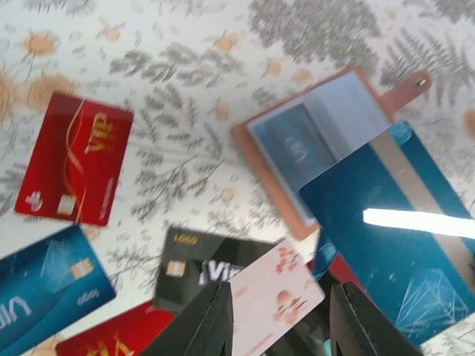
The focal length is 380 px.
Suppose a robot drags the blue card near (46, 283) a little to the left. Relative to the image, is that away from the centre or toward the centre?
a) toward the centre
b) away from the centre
b
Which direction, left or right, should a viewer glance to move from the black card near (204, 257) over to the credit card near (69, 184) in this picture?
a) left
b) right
a
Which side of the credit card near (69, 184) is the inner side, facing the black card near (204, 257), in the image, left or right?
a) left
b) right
b
